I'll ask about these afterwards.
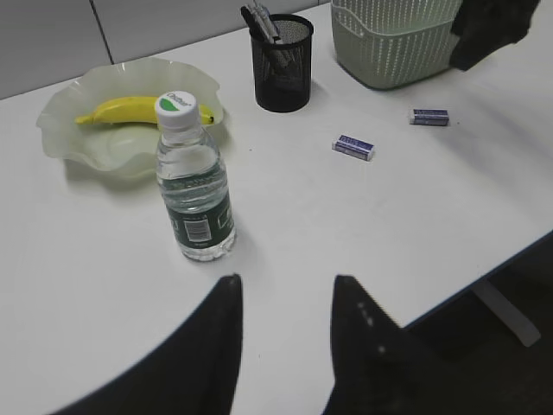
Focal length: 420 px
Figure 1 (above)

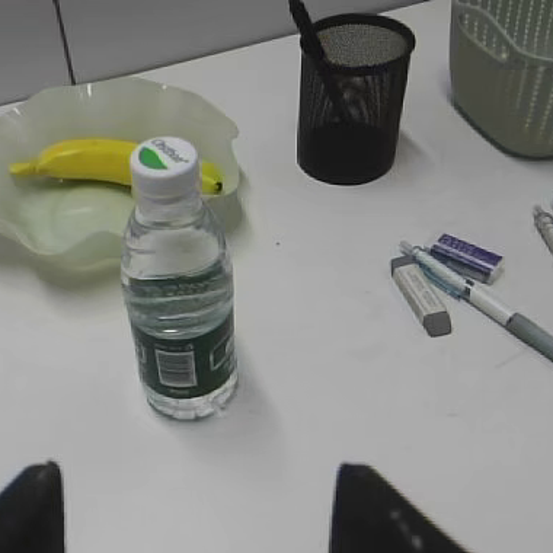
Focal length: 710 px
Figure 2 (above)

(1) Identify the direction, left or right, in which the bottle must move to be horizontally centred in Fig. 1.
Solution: Right.
